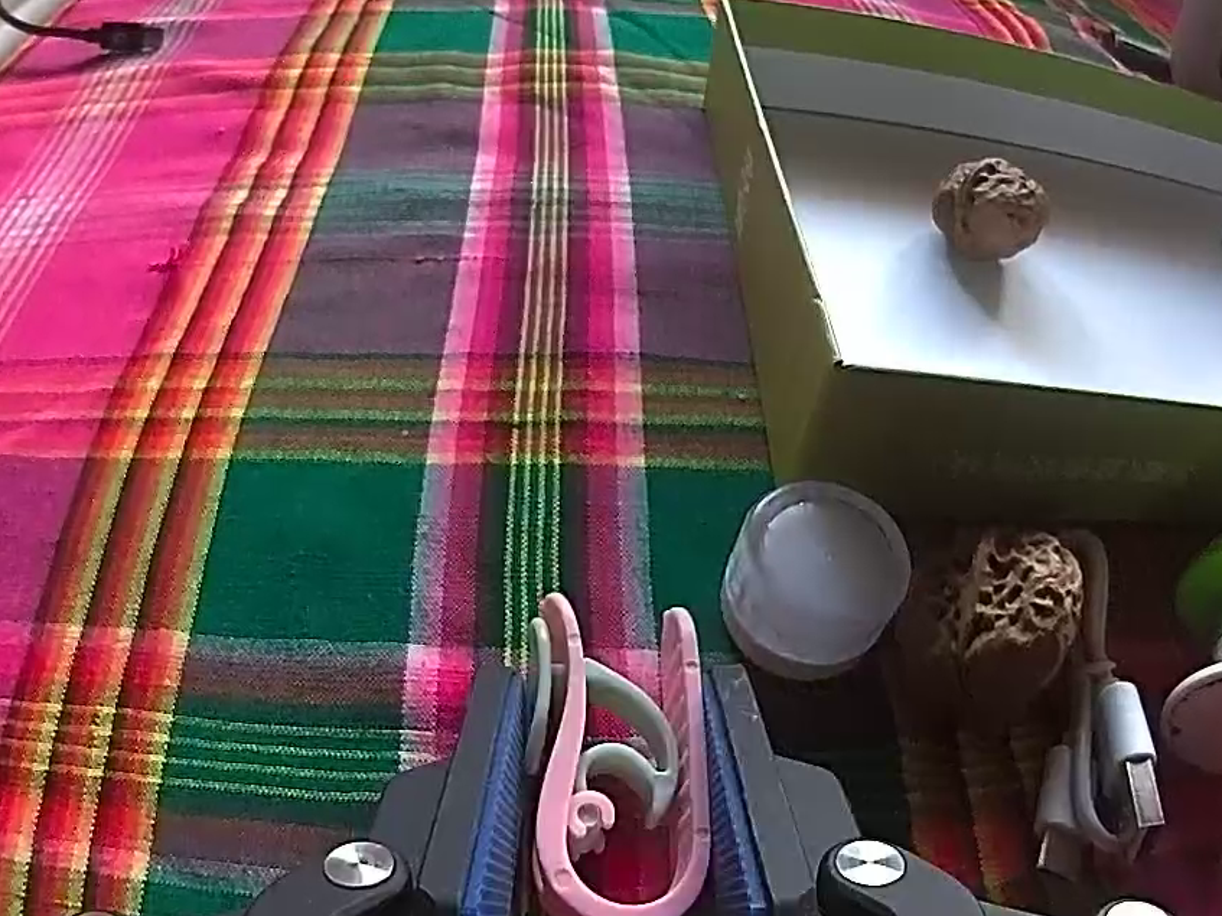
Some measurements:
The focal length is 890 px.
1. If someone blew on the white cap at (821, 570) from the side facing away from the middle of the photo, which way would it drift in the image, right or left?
left
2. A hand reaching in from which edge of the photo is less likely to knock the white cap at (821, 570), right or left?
left
